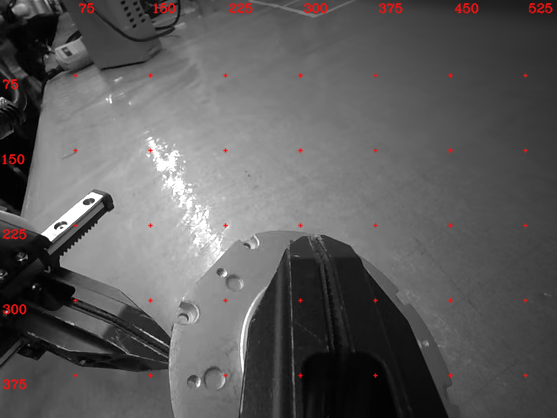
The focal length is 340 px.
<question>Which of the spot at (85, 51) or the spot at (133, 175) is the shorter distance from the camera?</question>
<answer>Closer: the spot at (133, 175)</answer>
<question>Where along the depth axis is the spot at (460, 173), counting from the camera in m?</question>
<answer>I'd estimate 0.250 metres.</answer>
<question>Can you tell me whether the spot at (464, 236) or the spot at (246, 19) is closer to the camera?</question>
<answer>Going with the spot at (464, 236).</answer>
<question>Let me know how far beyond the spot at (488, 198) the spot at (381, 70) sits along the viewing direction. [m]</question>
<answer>Approximately 0.155 metres.</answer>
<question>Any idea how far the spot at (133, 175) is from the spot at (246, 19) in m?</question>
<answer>Estimated: 0.467 metres.</answer>
